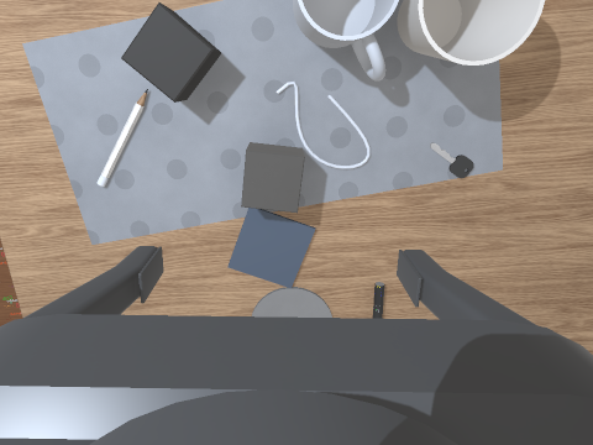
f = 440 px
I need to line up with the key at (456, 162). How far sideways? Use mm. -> 173 millimetres right.
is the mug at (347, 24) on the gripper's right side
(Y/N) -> Y.
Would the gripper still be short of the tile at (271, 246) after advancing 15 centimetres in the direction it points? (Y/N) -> Y.
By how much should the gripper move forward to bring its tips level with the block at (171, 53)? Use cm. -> 21.8 centimetres.
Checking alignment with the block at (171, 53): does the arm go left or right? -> Left.
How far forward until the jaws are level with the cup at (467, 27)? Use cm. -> 25.3 centimetres.
